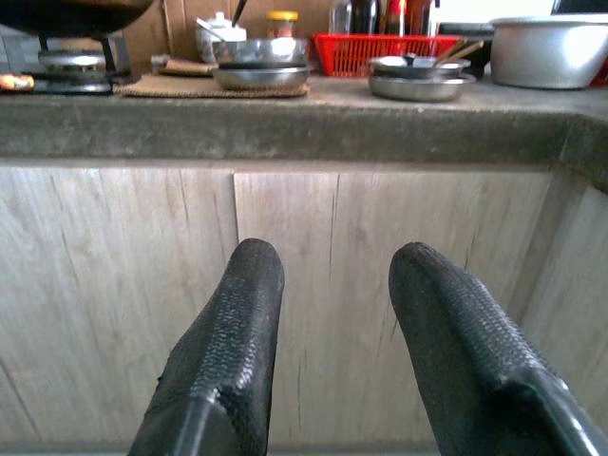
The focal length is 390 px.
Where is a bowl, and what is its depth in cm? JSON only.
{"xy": [279, 52], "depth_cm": 54.7}
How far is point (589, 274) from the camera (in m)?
0.534
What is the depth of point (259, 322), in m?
0.067
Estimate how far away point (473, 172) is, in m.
0.574
